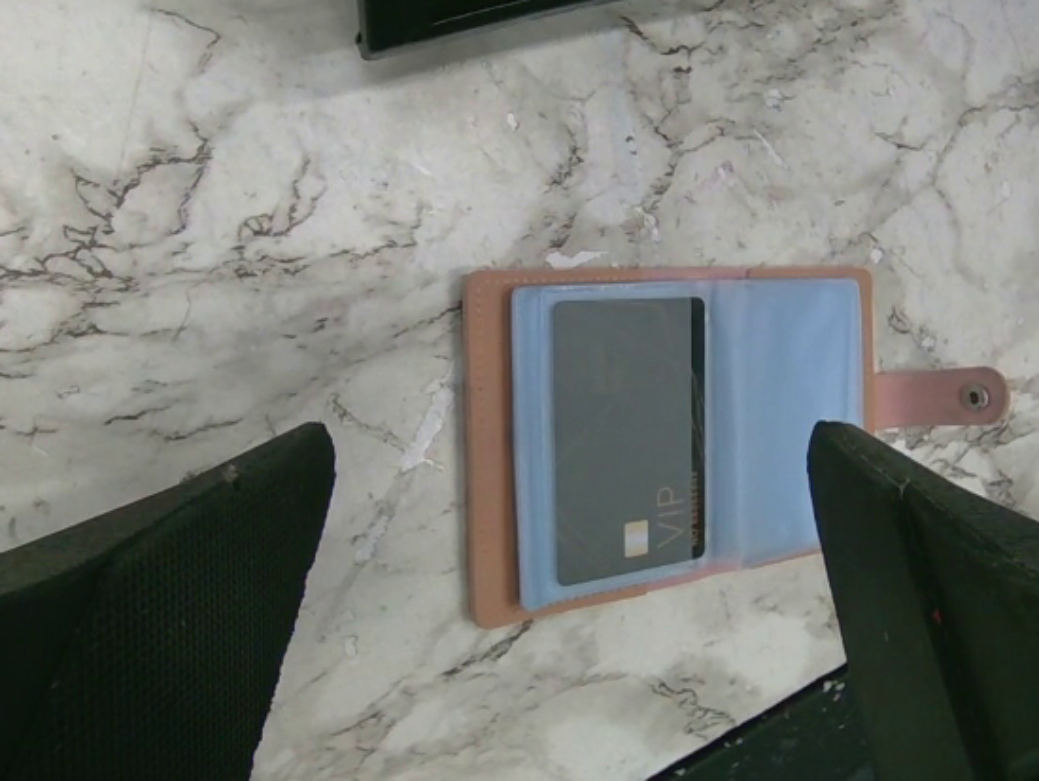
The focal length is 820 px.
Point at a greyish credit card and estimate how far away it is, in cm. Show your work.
Position in the image: (628, 439)
Endpoints: (628, 299), (628, 572)
Size in pixels = 572 - 299 = 273 px
Real size ≈ 8.5 cm
Distance = focal length * real size / size in pixels = 820 * 8.5 / 273 = 25.5 cm
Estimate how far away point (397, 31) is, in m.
0.19
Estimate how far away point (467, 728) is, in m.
0.24
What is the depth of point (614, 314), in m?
0.25
